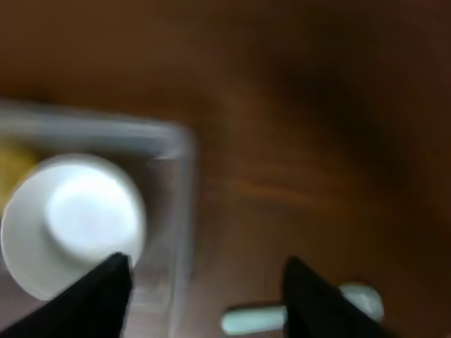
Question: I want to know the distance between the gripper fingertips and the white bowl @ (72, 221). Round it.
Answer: Roughly 10 inches

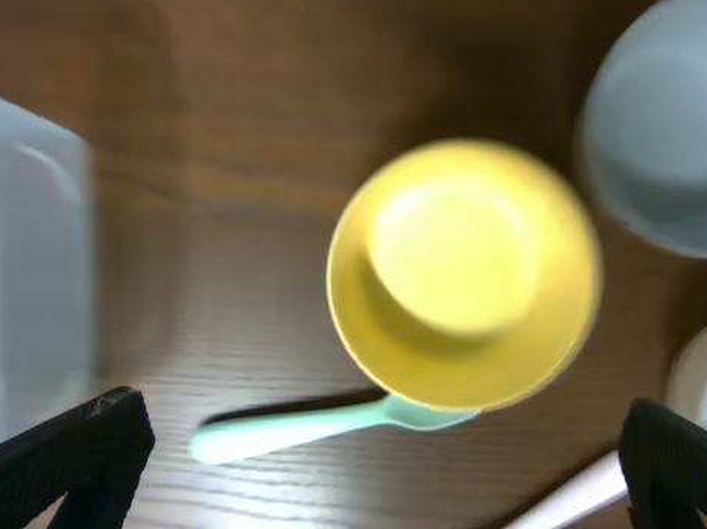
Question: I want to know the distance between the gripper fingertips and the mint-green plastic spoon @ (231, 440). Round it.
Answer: Roughly 7 inches

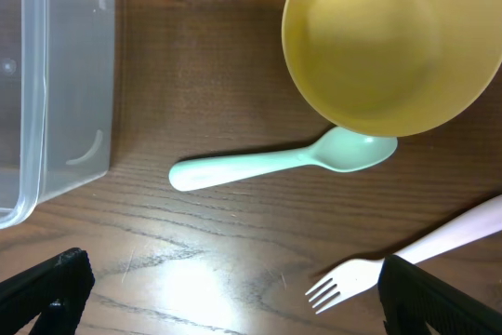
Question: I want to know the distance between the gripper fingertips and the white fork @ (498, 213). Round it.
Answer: Roughly 8 inches

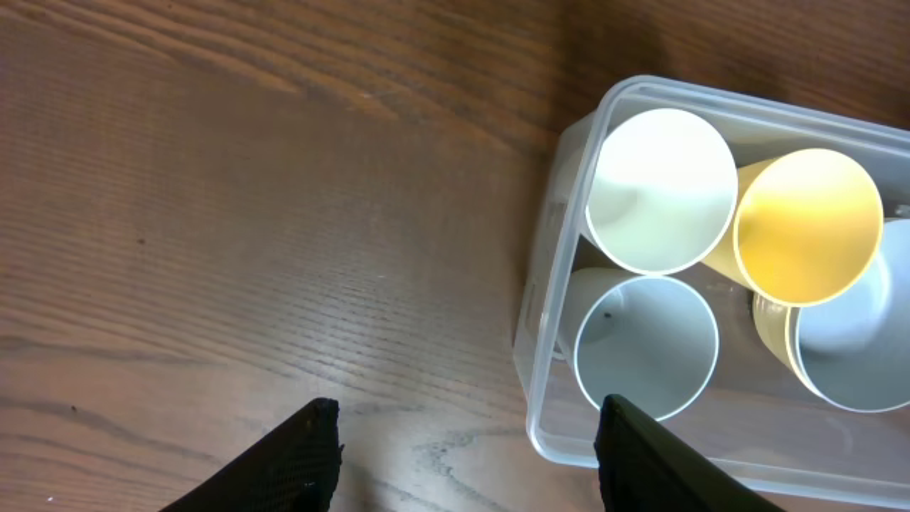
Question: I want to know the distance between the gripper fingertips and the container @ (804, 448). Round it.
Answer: Roughly 15 inches

